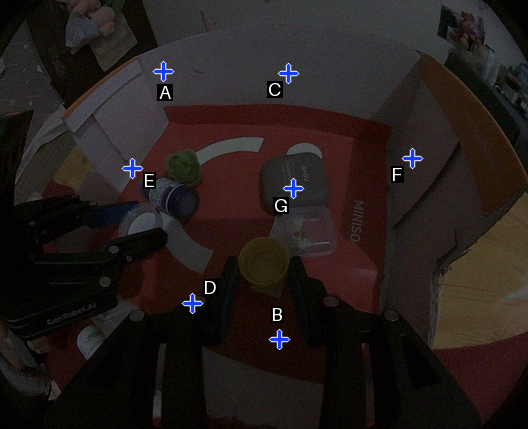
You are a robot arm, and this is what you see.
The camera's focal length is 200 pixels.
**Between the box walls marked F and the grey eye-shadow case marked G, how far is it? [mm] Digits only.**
95

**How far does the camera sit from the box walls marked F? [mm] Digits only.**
115

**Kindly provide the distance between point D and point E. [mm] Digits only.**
194

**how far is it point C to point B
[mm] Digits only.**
196

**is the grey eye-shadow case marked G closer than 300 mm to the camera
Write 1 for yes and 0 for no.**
1

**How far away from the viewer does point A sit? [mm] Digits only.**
162

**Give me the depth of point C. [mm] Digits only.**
141

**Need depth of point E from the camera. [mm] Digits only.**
195

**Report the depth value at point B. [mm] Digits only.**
104

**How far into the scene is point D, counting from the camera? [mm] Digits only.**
71

